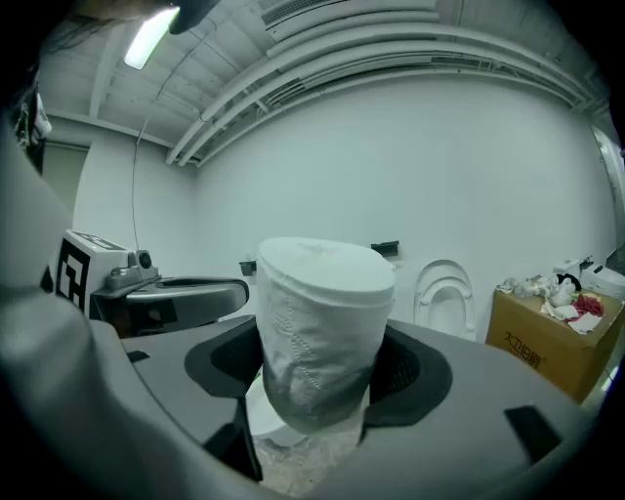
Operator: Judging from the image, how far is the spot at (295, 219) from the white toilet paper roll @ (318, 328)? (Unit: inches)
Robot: 45.5 inches.
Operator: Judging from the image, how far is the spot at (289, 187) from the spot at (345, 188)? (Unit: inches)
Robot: 18.5 inches.
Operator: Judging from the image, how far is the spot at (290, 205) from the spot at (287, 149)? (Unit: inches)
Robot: 21.1 inches.
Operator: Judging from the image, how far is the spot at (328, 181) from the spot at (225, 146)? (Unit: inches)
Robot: 61.7 inches.
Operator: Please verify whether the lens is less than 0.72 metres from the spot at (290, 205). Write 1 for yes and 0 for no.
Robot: 0
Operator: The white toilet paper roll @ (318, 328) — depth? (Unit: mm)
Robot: 54 millimetres.
